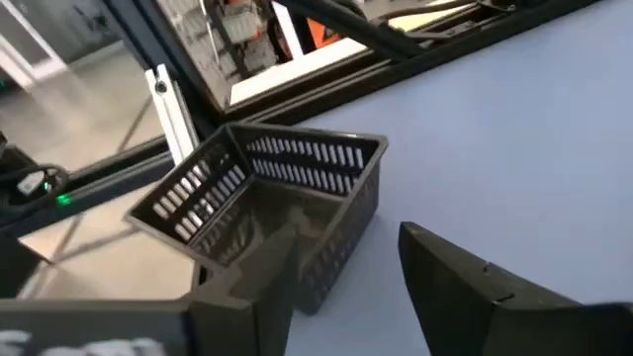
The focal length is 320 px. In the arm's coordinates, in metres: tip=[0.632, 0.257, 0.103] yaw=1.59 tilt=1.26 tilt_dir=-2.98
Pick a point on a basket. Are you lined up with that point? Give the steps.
Basket: at (271, 179)
Where the gripper would land if it went straight down: (404, 332)
Error right in the image: about -0.086 m
Error up in the image: about 0.144 m
Image right, in the arm's axes = (cos(yaw), sin(yaw)) = (cos(1.59), sin(1.59)) = (-0.019, 1.000)
Image up, in the arm's axes = (-sin(yaw), cos(yaw)) = (-1.000, -0.019)
Move = error right * image right + error up * image up = -0.086 * (-0.019, 1.000) + 0.144 * (-1.000, -0.019) = (-0.142, -0.089) m
New position = tip + move = (0.632, 0.257) + (-0.142, -0.089) = (0.490, 0.168) m
Length of the move = sqrt((-0.142)^2 + (-0.089)^2) = 0.168 m
Lined up (within 0.02 m)? 0.168 >= 0.02, so no
